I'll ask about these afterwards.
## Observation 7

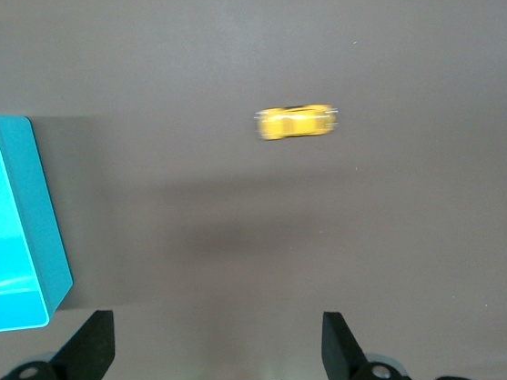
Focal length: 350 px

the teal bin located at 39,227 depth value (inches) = 20.7
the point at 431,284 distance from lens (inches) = 25.3
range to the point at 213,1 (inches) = 19.9
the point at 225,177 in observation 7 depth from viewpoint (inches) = 22.7
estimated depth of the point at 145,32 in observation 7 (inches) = 20.2
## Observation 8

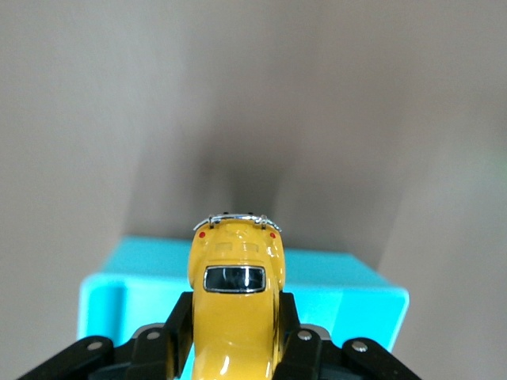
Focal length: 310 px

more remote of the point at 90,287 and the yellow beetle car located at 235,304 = point at 90,287
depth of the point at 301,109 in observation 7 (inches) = 21.6
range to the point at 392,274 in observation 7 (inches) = 25.0
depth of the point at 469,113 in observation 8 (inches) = 15.5
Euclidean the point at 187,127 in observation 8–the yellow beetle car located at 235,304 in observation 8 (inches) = 9.0
